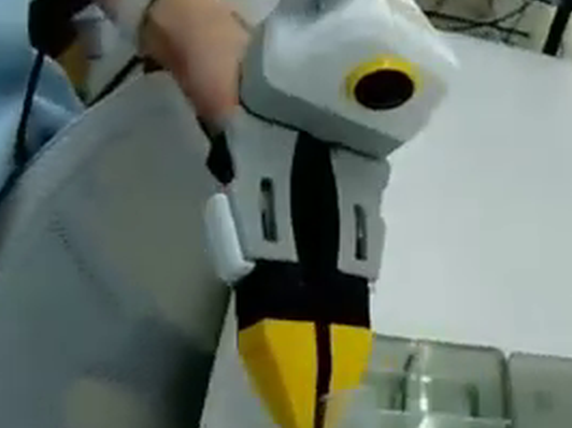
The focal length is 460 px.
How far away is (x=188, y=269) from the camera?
355mm

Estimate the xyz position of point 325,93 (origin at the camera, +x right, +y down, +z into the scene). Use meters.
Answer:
(0.014, -0.046, 0.168)

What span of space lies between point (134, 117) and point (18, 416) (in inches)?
8.11

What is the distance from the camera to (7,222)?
22.7 centimetres

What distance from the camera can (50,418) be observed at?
0.237 meters

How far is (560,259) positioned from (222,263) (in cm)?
34.0

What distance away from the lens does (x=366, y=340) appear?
0.562 ft

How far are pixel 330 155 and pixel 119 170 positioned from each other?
0.558 ft

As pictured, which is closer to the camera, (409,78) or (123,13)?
(409,78)

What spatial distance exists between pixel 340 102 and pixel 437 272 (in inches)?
9.25

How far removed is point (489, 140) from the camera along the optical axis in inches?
19.30

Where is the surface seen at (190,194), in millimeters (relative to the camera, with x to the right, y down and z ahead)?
(-76, -16, 354)

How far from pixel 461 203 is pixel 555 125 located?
239 millimetres

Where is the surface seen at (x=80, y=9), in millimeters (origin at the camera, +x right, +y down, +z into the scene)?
(-960, -921, 1767)

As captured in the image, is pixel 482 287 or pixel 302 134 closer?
pixel 302 134

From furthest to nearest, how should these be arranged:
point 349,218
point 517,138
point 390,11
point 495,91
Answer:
1. point 495,91
2. point 517,138
3. point 349,218
4. point 390,11

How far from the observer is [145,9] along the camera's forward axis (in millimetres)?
255

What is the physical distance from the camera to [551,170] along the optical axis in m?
0.455

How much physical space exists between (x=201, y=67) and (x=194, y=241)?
6.61 inches

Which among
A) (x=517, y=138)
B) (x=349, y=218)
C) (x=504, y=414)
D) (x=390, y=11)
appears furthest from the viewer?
(x=517, y=138)

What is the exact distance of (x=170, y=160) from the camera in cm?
33.7

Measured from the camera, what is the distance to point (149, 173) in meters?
0.324

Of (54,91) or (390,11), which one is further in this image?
(54,91)
